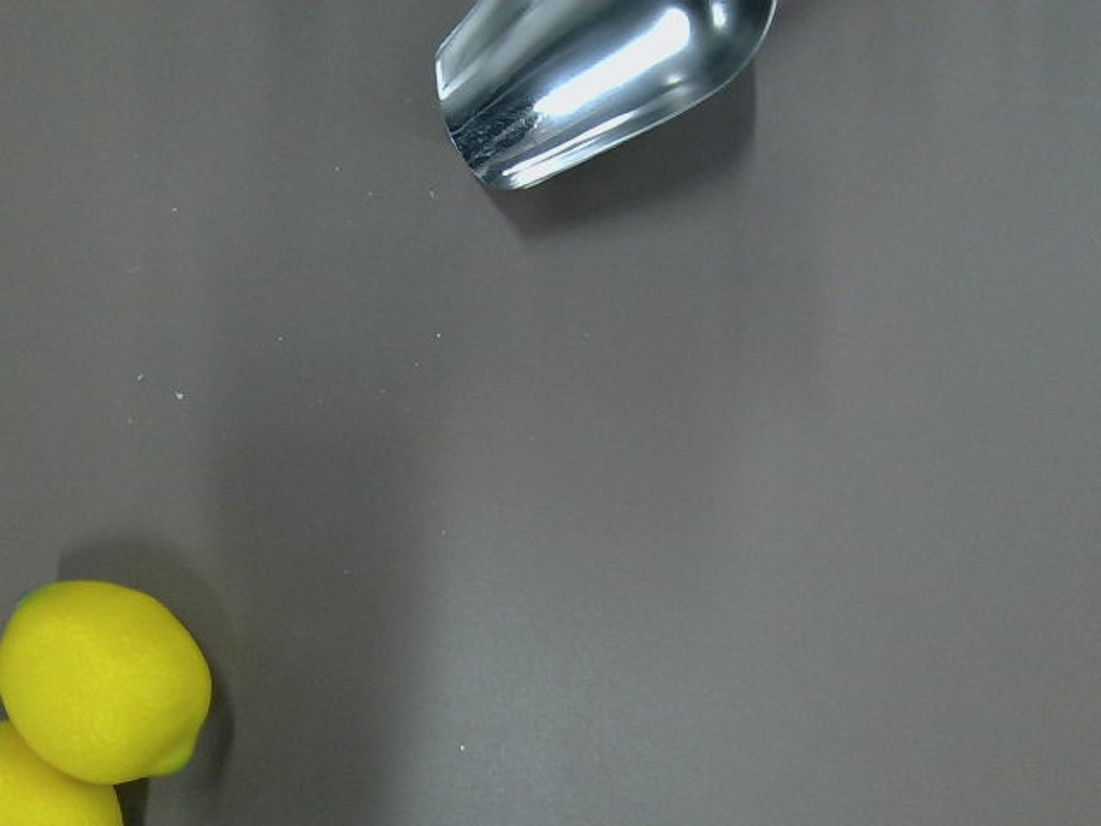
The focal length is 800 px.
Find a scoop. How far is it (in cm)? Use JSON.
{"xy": [544, 81], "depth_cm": 32.7}
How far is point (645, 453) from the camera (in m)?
0.34
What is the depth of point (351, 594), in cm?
34.8
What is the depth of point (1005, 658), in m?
0.34
